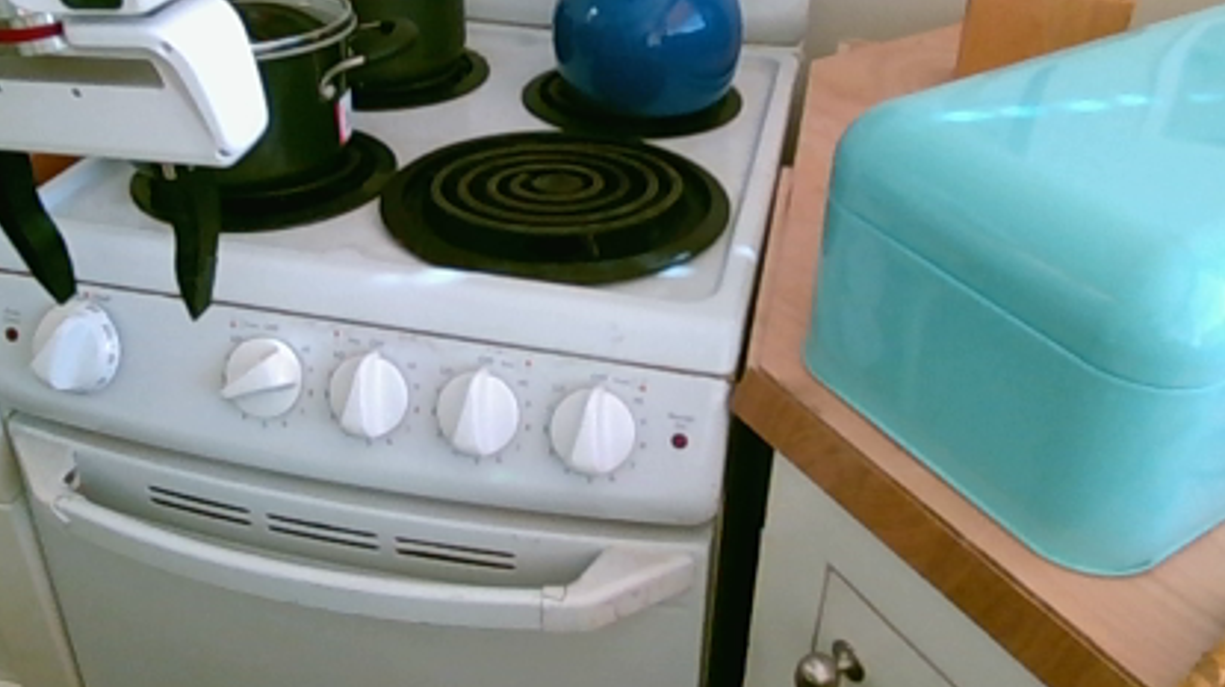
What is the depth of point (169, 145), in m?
0.54
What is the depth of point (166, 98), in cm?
52.7
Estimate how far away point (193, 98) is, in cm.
52.2
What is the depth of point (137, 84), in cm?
52.8
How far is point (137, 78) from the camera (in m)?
0.53
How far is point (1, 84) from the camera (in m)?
0.55
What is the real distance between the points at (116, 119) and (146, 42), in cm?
4.8
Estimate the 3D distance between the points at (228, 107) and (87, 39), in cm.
6.9
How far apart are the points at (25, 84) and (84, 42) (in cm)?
4.6
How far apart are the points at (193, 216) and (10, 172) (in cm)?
10.0
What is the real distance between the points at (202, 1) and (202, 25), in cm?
1.4
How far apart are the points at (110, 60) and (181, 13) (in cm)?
4.8
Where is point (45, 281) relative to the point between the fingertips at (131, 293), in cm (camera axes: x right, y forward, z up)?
-4.5, -0.3, 0.6
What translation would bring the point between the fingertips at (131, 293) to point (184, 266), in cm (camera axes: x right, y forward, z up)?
4.1, -3.6, 1.5
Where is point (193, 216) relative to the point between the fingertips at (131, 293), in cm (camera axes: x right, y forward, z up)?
4.9, -4.7, 4.0
